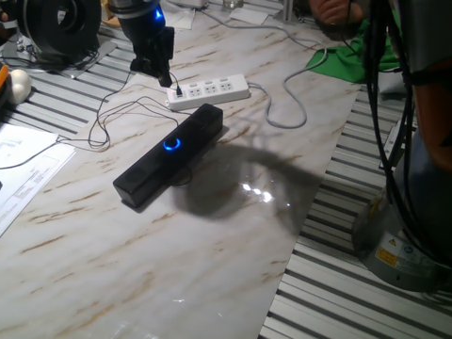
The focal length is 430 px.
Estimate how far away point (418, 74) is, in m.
0.51
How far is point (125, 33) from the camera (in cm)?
73.7
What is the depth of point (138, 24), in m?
0.71
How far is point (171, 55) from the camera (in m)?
0.82
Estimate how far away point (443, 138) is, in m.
0.51
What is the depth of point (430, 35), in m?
0.48
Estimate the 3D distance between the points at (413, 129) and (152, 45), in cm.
45.4
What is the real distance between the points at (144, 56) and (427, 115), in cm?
47.1
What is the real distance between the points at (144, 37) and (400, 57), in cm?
41.0
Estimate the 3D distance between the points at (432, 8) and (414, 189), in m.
0.30
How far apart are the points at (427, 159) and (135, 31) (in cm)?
49.1
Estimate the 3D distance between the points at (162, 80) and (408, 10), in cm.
46.5
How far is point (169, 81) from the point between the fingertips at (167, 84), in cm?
0.8
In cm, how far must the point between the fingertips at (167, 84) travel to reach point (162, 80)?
3.0
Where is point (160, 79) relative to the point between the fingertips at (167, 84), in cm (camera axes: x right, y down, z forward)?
-0.9, -0.3, -3.0
